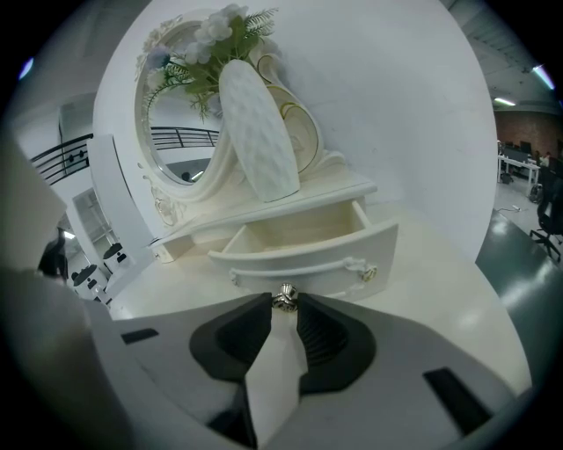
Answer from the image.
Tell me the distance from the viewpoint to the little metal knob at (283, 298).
Roughly 10.5 centimetres.
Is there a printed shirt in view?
no
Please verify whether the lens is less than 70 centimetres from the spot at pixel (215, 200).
yes
